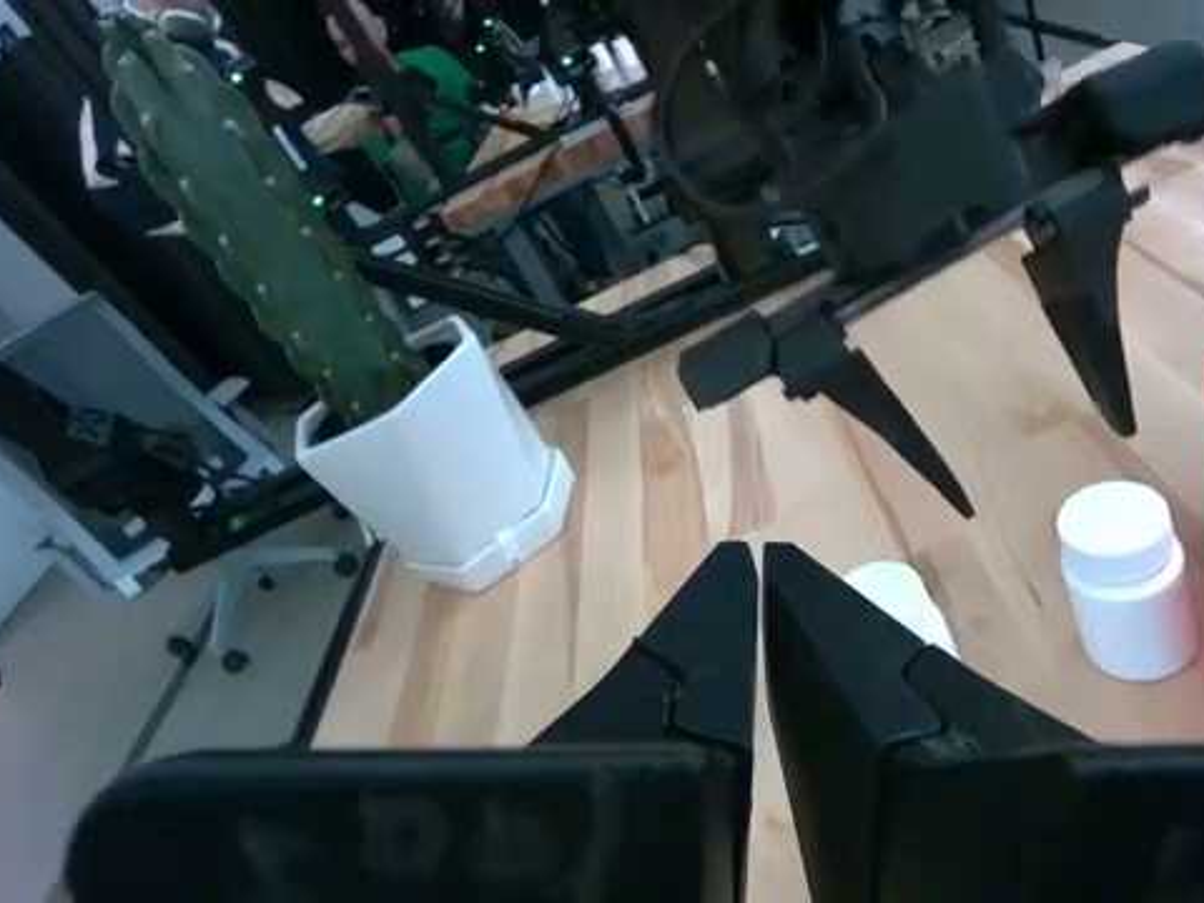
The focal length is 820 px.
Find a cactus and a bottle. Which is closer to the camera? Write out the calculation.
Cactus: at (216, 171), depth ≈ 41.7 cm
Bottle: at (1114, 522), depth ≈ 27.8 cm
Depths: 27.8 < 41.7
Closer: bottle
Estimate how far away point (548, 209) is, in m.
1.827
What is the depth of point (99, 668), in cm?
279.9
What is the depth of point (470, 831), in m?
0.034
